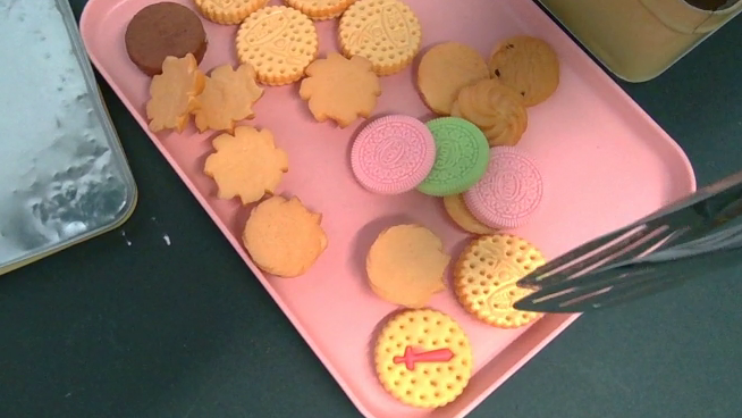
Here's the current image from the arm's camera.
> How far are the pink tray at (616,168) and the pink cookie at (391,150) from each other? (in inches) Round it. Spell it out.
five inches
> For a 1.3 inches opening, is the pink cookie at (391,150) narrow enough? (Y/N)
N
